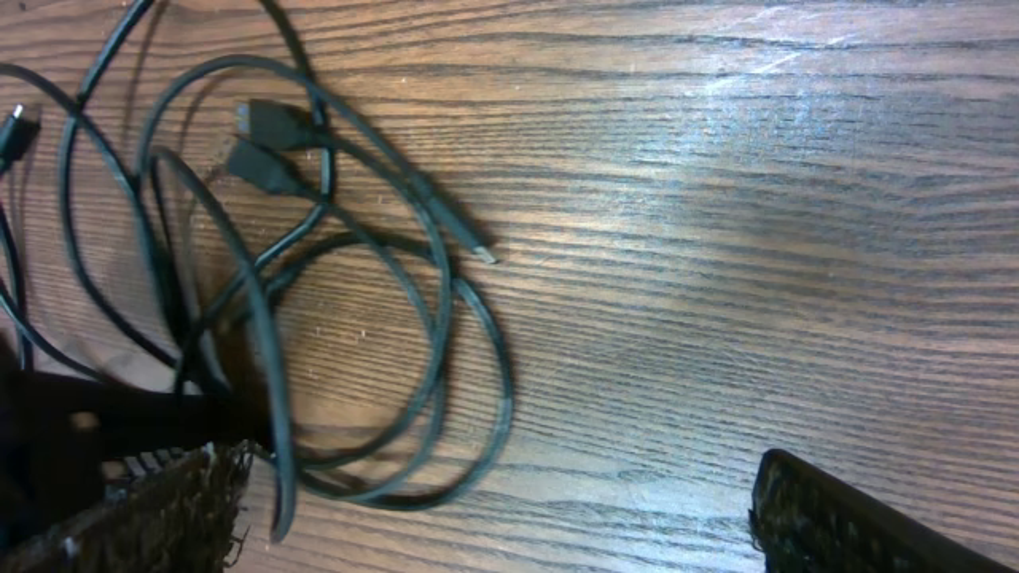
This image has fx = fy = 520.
**the depth at the black plug at 257,164? No need to be exact.**
8 in from the camera.

**Estimate the camera's range to the small plug at 277,126. No need to be exact.**
Maybe 8 in.

